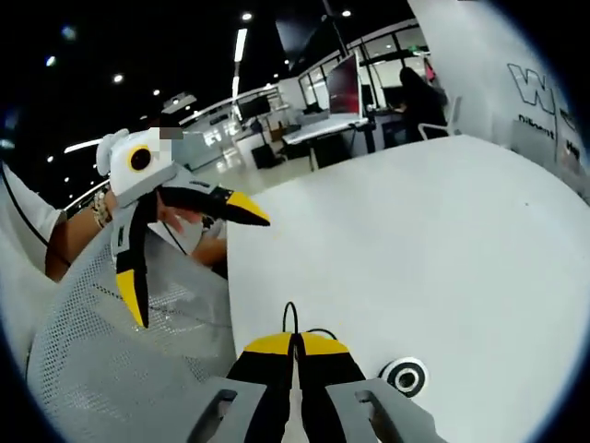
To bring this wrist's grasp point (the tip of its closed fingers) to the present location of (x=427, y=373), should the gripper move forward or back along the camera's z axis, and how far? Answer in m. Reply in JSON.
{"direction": "back", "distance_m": 0.032}

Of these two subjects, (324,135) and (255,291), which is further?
(324,135)

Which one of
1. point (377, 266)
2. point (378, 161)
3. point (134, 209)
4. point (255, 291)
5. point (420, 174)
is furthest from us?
point (378, 161)

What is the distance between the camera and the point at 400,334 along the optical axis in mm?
145

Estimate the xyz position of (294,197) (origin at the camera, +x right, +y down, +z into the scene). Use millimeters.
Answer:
(-6, -83, 432)

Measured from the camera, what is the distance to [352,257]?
24.0 centimetres

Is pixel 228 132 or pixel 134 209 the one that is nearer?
pixel 134 209

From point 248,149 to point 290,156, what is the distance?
0.813 meters

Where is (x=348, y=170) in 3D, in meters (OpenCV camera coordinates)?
(0.132, -0.167, 0.478)

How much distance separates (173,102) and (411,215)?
4.985 metres

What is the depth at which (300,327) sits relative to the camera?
18.3cm

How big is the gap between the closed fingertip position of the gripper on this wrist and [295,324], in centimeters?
6.6

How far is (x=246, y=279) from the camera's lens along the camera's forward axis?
0.262m

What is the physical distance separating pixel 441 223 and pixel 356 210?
5.73 inches

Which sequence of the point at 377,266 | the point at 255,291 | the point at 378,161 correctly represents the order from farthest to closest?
the point at 378,161 → the point at 255,291 → the point at 377,266

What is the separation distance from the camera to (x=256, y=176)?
10.714 ft

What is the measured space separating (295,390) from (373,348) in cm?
7.9

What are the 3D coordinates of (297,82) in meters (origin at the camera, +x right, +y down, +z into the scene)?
(-0.002, -4.169, 4.187)

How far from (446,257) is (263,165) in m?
3.574

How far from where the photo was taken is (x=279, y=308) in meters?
0.209

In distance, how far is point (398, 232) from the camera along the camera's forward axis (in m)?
0.250

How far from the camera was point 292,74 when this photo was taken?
394.5 centimetres

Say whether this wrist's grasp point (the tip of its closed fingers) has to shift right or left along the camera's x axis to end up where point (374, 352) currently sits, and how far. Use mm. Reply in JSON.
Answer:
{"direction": "right", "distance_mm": 64}

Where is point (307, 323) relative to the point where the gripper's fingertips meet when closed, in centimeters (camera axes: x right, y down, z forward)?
(0.6, 2.9, 6.0)

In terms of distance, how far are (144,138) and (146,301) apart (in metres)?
0.150

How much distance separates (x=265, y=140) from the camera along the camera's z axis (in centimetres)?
334.2

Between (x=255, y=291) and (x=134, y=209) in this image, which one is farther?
(x=255, y=291)
